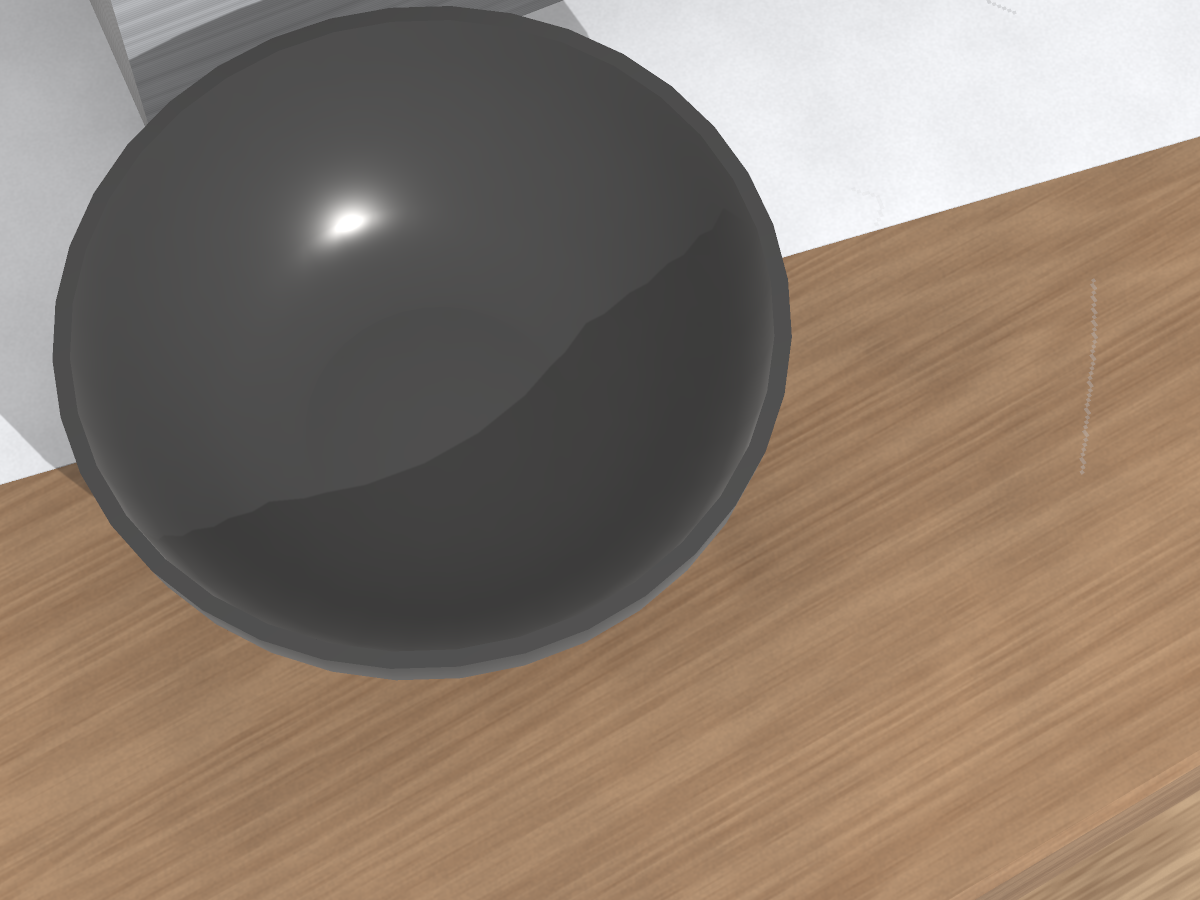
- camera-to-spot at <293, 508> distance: 50.7 cm
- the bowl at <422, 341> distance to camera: 52.2 cm
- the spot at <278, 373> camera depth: 51.9 cm
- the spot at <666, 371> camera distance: 51.0 cm
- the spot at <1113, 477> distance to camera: 51.5 cm
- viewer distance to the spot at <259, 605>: 48.2 cm
